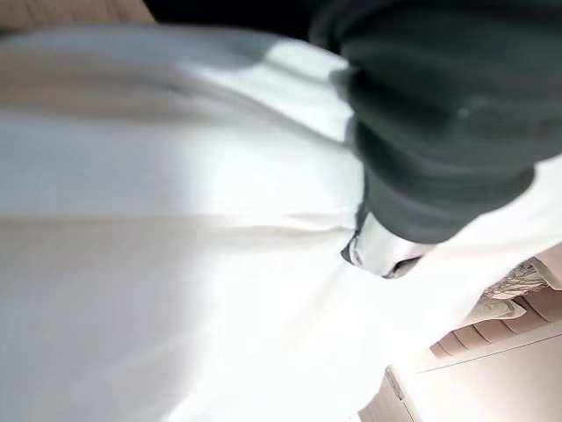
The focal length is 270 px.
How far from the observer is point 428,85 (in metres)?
0.077

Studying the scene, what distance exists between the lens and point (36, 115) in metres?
0.094

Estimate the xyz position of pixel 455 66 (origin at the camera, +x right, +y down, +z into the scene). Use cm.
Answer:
(4.2, -4.0, 6.9)

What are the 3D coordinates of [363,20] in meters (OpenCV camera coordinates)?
(0.023, -0.061, 0.082)

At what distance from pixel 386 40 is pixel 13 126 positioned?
12.3 centimetres

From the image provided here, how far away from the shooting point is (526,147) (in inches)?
3.30

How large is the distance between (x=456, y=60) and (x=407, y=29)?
15mm

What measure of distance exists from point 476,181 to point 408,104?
40 mm

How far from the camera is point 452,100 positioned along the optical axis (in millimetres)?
76

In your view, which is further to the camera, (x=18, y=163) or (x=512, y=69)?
(x=18, y=163)

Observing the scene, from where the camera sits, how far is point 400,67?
3.11 inches

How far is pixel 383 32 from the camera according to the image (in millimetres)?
78

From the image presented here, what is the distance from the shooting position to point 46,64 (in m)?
0.093

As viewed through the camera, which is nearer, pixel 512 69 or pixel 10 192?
pixel 512 69

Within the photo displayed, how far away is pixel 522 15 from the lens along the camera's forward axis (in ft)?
0.198

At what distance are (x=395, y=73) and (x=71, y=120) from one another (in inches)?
4.31

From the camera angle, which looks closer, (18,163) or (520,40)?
(520,40)

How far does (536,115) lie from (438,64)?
3.3 centimetres

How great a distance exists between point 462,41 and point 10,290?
0.165m

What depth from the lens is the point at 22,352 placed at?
105 mm

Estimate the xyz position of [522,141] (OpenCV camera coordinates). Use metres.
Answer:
(0.070, -0.025, 0.082)
